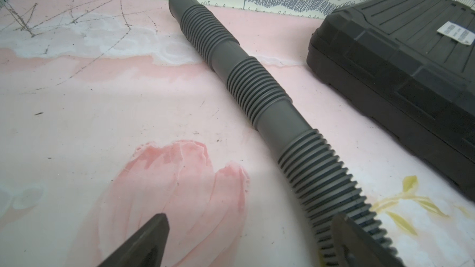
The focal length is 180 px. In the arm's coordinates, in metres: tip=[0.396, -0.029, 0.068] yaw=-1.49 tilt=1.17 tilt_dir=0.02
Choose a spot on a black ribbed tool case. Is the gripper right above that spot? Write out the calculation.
Black ribbed tool case: at (427, 83)
Going straight down, the gripper lands at: (240, 240)
Offset right in the picture ≈ 0.173 m
Offset up in the picture ≈ 0.113 m
Picture right, in the arm's axes = (cos(yaw), sin(yaw)) = (cos(-1.49), sin(-1.49)) = (0.081, -0.997)
Picture up, in the arm's axes = (-sin(yaw), cos(yaw)) = (0.997, 0.081)
Move = offset right × picture right + offset up × picture up = 0.173 × (0.081, -0.997) + 0.113 × (0.997, 0.081) = (0.127, -0.163) m
Goal = tip + move = (0.396, -0.029) + (0.127, -0.163) = (0.523, -0.192) m
Distance to move = √(0.127² + (-0.163)²) = 0.207 m
Lined up (within 0.02 m)? 0.207 ≥ 0.02, so no
